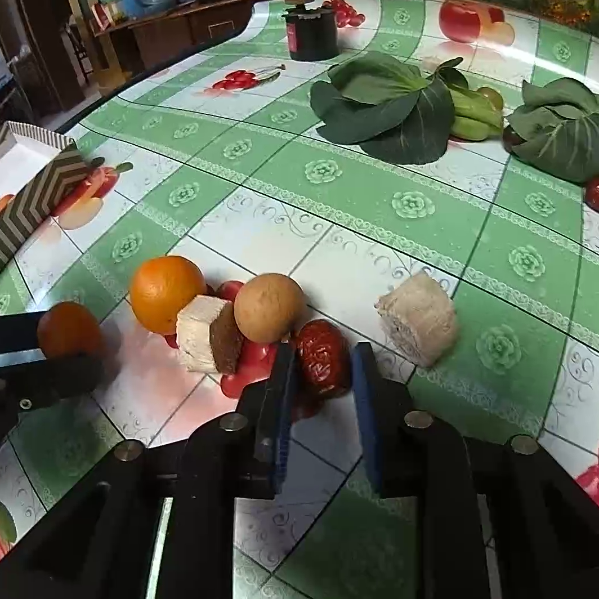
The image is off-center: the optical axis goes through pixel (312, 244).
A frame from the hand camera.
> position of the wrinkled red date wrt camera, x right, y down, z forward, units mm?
(2, 28, 117)
